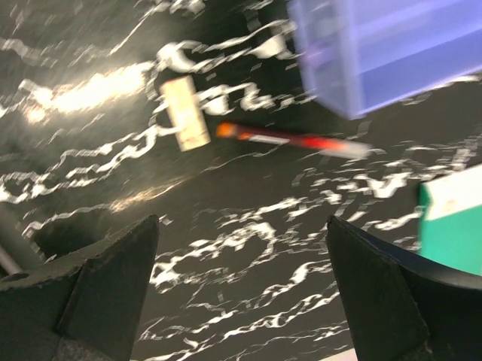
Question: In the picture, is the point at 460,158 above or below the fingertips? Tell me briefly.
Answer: In the picture, the point at 460,158 is above the fingertips.

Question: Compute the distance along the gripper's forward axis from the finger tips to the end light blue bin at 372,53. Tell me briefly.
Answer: 6.2 in forward.

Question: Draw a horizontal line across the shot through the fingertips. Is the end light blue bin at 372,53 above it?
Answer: Yes.

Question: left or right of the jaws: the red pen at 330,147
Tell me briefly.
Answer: Right.

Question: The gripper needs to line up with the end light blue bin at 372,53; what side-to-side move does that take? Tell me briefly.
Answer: From here, 4.3 in right.

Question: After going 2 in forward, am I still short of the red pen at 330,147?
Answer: yes

